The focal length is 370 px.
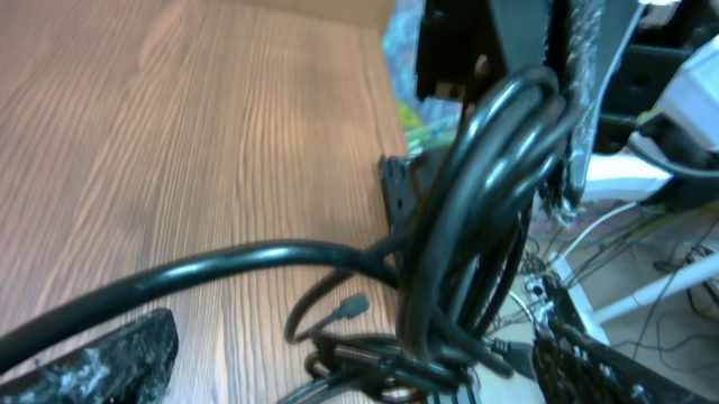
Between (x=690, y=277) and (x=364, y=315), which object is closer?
(x=364, y=315)

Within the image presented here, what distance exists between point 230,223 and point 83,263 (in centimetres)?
15.0

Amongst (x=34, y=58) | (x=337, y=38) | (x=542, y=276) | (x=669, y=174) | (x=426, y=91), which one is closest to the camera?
(x=426, y=91)

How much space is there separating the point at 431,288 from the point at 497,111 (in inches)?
1.46

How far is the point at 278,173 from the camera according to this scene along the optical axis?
0.506 meters

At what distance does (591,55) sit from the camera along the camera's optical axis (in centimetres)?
11.0

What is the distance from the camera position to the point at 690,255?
1.702m

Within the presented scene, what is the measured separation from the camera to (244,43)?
2.171ft

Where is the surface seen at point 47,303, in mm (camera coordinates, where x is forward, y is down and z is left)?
(342, 96, 296)

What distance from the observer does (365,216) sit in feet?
1.647

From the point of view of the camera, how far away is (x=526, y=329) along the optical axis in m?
1.412

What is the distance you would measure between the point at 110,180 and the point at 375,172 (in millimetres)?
346

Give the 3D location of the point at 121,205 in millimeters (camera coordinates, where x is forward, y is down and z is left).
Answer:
(418, 4, 276)

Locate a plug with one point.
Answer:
(354, 305)

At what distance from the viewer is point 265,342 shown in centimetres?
37.2

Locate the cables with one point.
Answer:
(472,213)

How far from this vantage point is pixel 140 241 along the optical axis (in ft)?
1.312

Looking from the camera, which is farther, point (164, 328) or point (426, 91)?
point (426, 91)

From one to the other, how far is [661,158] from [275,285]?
1.413ft
